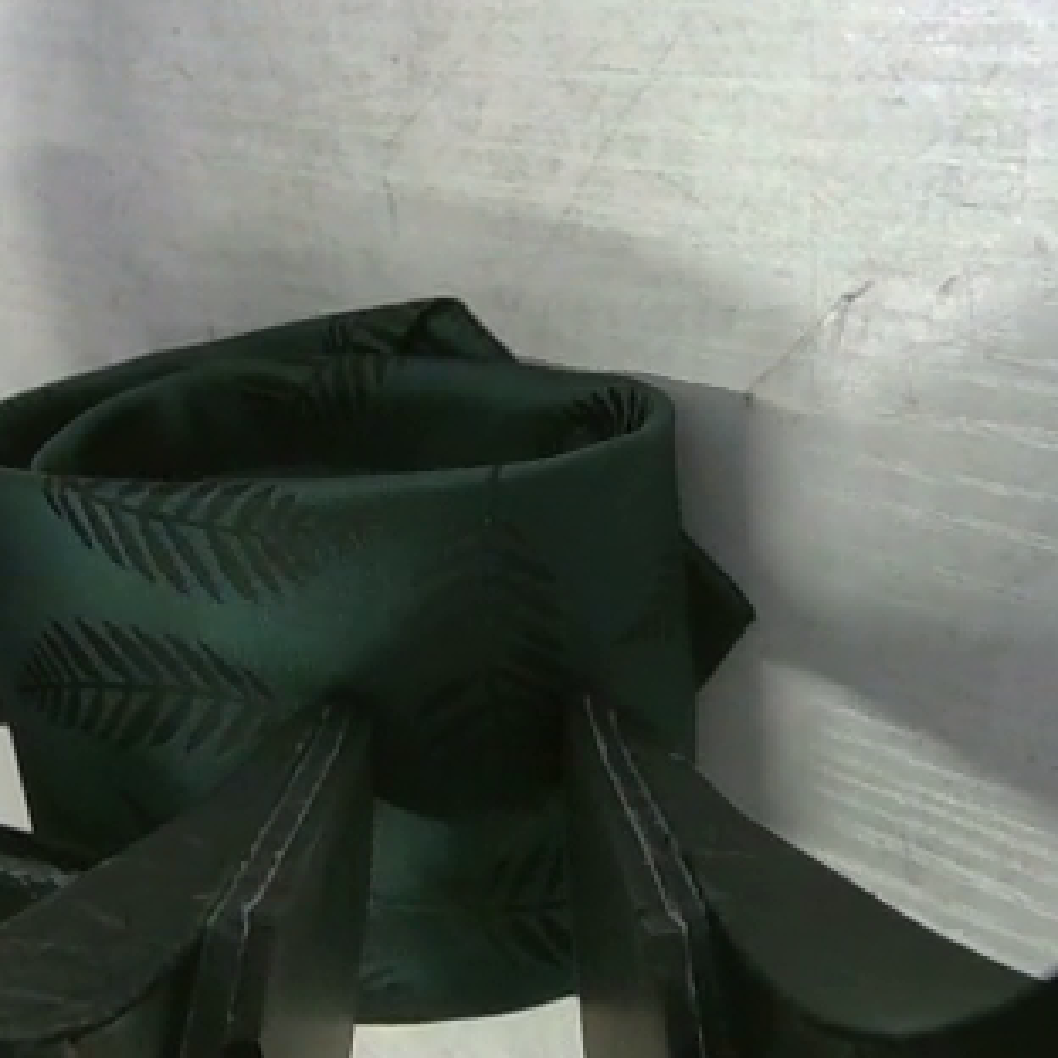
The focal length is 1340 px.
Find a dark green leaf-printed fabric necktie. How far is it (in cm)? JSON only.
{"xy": [412, 523], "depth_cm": 13.4}
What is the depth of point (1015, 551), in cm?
13.1
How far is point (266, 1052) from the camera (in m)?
0.09
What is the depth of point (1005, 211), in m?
0.12
